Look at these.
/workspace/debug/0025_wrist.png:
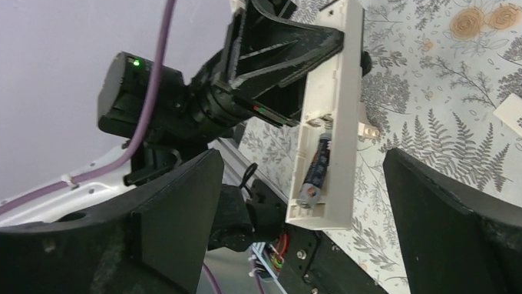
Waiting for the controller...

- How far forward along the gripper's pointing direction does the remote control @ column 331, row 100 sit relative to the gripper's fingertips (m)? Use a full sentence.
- The approach-axis offset between the TCP and the remote control @ column 331, row 100 is 0.046 m.
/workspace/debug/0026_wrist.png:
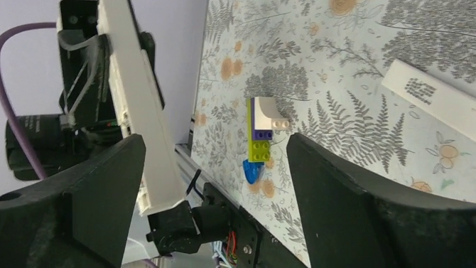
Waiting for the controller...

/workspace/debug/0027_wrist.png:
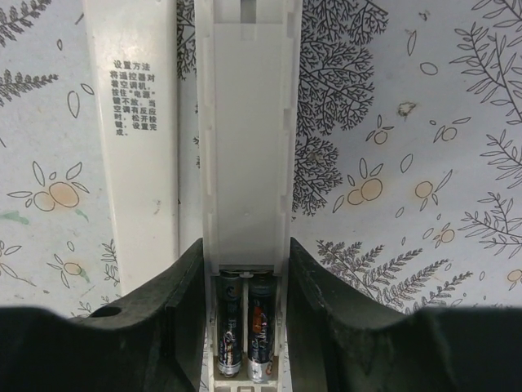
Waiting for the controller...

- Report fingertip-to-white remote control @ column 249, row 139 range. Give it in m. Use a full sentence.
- The distance from the fingertips to the white remote control @ column 249, row 139 is 0.056 m.
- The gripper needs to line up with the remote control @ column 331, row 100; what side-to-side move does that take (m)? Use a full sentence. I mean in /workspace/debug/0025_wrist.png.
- Measured left/right from the fingertips, the remote control @ column 331, row 100 sits 0.016 m to the right.
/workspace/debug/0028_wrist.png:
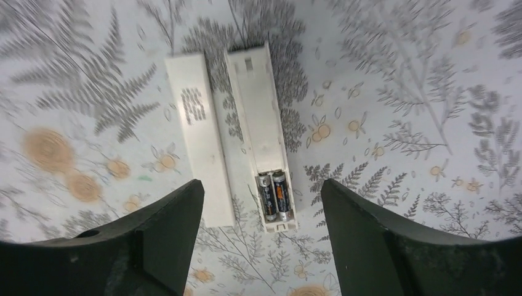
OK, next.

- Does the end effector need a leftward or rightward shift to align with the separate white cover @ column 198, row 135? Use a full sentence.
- In this image, the separate white cover @ column 198, row 135 sits on the gripper's left.
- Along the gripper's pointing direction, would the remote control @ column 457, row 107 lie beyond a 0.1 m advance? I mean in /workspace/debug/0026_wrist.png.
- no
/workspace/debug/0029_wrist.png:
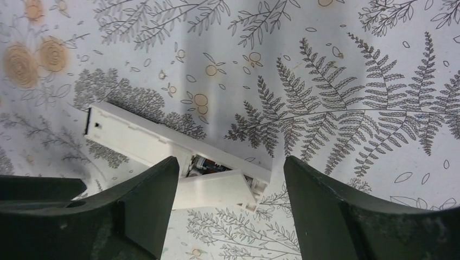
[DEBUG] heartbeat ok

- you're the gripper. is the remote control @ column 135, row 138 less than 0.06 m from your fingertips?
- no
